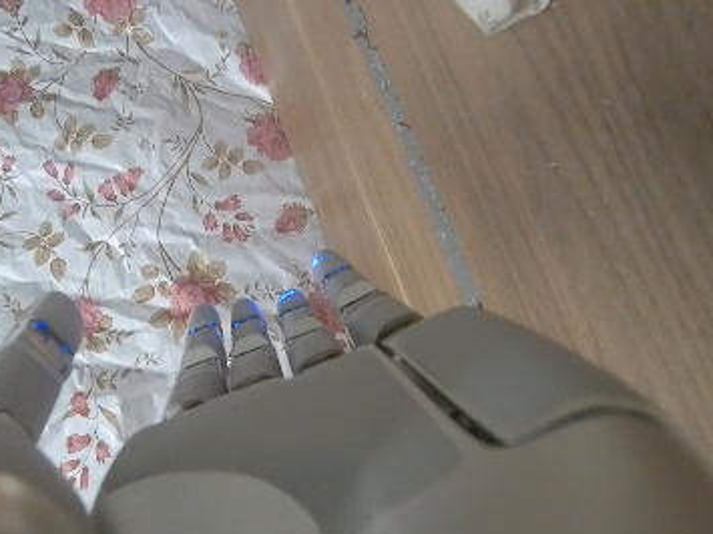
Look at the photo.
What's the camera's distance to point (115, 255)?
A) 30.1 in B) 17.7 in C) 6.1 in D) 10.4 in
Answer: B
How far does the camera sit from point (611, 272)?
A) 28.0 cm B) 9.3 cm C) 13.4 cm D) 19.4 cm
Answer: D
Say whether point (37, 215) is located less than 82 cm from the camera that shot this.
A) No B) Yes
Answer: B
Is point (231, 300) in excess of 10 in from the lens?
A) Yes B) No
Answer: A
